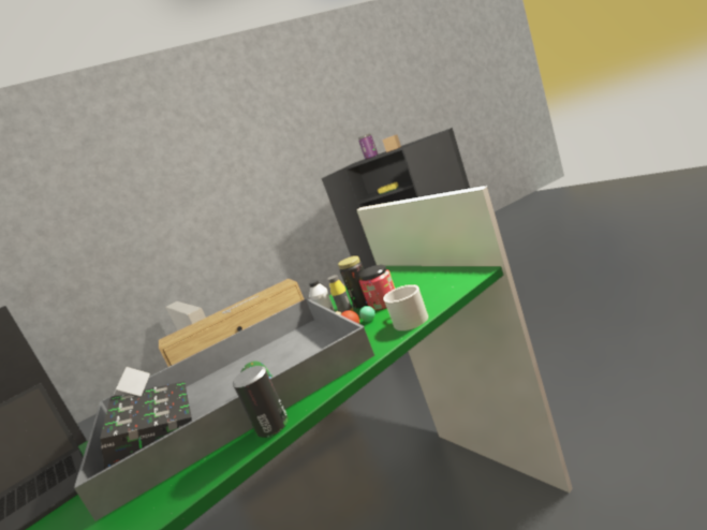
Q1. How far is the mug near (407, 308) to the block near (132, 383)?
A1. Approx. 65.9 cm.

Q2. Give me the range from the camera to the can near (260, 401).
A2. Approx. 80.8 cm.

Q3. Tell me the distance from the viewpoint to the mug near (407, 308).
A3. Approx. 103.2 cm.

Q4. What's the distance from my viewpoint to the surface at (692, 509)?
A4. Approx. 122.8 cm.

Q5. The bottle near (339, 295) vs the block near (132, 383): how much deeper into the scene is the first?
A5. Approx. 25.3 cm.

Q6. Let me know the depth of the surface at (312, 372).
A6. Approx. 92.5 cm.

